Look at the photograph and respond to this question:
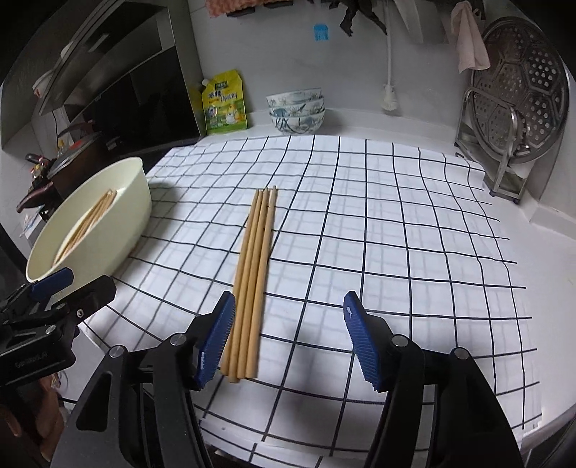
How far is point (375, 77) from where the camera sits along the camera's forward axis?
1.181 feet

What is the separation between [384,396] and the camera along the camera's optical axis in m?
0.123

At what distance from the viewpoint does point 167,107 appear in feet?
1.503

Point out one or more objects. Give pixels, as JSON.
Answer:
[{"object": "metal steamer rack", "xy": [518, 101]}]

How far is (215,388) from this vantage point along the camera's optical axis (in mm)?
140

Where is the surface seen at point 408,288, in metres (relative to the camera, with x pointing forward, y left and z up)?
(0.181, -0.110, -0.040)

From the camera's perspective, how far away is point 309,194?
286mm

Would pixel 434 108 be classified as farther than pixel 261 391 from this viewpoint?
Yes

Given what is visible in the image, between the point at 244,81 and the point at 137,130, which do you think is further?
the point at 137,130

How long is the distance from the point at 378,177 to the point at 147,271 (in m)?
0.342

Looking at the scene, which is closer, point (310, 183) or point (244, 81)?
point (310, 183)

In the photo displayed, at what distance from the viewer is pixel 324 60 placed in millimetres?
365

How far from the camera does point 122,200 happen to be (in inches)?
8.28

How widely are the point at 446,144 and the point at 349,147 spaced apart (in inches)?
11.41

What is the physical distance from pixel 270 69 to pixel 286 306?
20.89 inches

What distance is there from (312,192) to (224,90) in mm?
430

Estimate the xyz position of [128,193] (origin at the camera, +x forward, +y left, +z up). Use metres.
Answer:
(0.222, 0.205, 0.067)

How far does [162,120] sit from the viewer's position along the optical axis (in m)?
0.494
